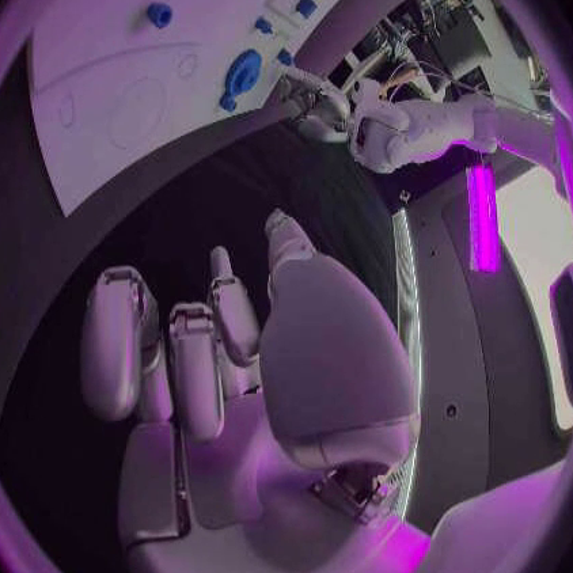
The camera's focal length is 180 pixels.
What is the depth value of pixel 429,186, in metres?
2.154
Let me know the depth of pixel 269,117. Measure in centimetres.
45.2
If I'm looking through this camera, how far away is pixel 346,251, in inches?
50.9
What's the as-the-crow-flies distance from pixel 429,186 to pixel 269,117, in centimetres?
290.7
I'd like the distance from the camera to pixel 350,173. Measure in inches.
68.7
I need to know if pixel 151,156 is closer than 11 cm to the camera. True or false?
false
